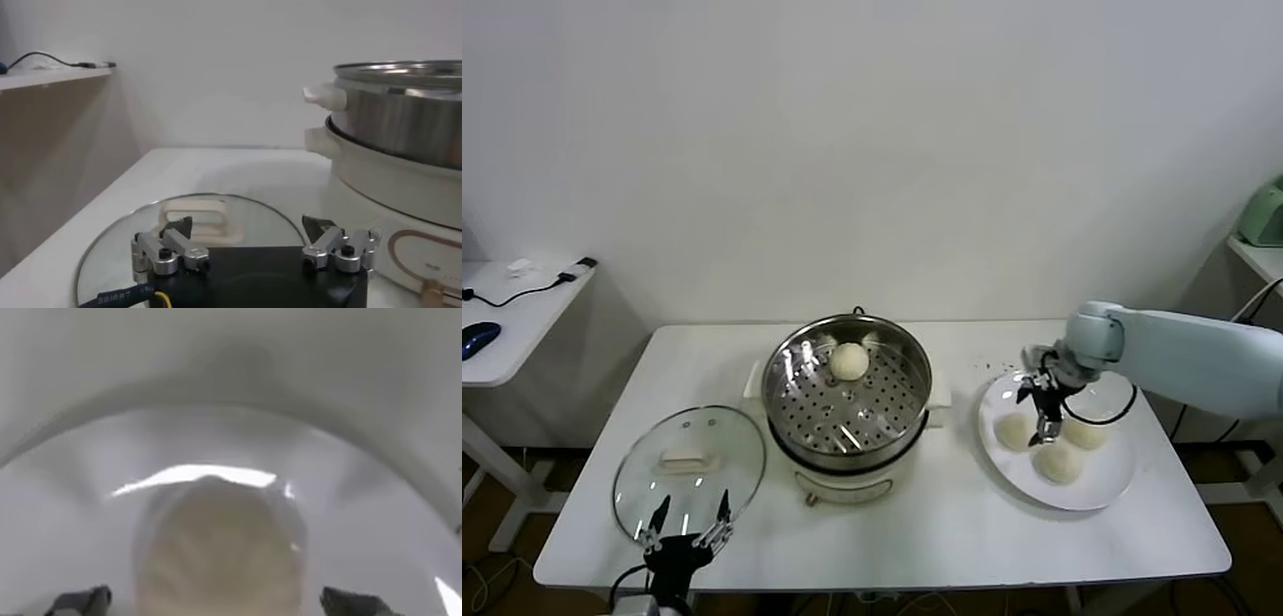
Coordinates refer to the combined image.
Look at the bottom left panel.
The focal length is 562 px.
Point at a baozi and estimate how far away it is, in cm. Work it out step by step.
Pixel: (218, 565)
Endpoints: (137, 565), (301, 565)
Apparent size = 301 - 137 = 164 px
Physical size ≈ 8.2 cm
Depth = focal length · physical size / apparent size = 562 · 8.2 / 164 = 28.1 cm
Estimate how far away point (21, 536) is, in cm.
26.0
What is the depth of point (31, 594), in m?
0.265
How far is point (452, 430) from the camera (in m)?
0.301
